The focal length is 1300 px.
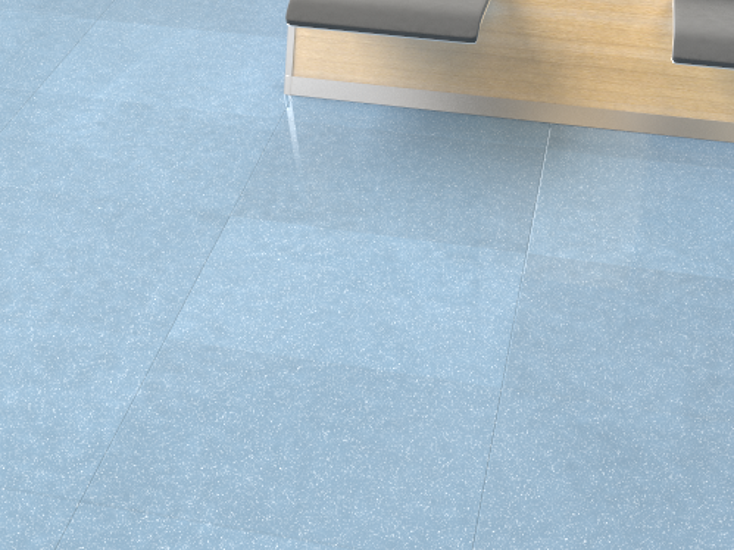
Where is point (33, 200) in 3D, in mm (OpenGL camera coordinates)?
(-850, 189, -3295)

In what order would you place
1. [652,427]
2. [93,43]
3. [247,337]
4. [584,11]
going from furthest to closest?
1. [93,43]
2. [584,11]
3. [247,337]
4. [652,427]

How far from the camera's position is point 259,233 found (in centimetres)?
319

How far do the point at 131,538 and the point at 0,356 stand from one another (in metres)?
0.62

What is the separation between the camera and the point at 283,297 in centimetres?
298

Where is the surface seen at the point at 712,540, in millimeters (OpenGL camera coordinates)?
(629, -482, -2423)

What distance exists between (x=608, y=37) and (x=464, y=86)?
16.3 inches

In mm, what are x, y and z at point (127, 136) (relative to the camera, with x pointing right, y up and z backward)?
(-659, 382, -3554)

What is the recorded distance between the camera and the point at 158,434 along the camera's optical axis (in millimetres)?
2624

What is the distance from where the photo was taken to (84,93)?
375 cm

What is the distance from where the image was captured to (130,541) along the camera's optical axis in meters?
2.40

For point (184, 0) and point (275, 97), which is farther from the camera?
point (184, 0)

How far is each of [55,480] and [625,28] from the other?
1.96m

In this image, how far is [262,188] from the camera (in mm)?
3347

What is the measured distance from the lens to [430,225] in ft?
10.6

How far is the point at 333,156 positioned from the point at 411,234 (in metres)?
0.41

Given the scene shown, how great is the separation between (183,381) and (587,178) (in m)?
1.25

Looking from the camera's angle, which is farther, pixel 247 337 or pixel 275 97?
pixel 275 97

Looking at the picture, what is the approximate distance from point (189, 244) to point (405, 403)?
0.75 m

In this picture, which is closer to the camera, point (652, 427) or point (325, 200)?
point (652, 427)

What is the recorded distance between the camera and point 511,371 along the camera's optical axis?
2.79m

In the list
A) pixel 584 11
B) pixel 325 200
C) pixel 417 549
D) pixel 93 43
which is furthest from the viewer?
pixel 93 43

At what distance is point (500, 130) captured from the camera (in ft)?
11.8
